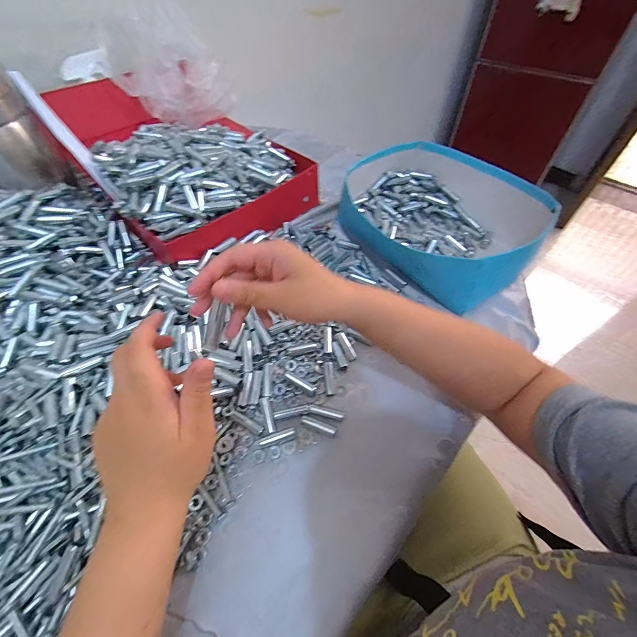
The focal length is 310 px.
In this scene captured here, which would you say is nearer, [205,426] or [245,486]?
[205,426]

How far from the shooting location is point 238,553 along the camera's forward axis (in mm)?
276

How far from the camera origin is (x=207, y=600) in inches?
10.14

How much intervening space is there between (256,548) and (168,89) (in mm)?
659

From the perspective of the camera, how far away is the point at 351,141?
6.361ft

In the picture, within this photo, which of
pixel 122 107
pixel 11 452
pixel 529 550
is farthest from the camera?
pixel 122 107

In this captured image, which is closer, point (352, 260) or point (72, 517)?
point (72, 517)

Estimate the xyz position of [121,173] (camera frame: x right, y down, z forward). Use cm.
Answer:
(-29.2, -21.6, 45.9)

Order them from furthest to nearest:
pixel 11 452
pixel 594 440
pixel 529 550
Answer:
pixel 529 550 → pixel 11 452 → pixel 594 440

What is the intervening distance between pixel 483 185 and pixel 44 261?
2.215 ft

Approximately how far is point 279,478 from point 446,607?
0.175 meters

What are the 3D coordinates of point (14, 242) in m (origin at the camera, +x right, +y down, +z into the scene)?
(-0.427, -0.106, 0.434)

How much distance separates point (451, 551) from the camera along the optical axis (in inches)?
17.65

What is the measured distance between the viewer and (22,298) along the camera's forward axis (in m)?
0.409

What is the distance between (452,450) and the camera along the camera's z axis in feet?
1.085

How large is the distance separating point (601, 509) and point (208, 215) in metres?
0.507

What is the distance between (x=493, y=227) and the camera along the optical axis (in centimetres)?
52.9

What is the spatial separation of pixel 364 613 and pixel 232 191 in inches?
23.89

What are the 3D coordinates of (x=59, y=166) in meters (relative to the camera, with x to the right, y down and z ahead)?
(-0.434, -0.255, 0.517)

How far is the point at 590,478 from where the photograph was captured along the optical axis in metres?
0.223

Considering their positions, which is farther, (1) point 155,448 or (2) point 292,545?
(2) point 292,545

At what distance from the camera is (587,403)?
241 millimetres

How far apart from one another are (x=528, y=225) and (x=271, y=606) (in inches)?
22.50
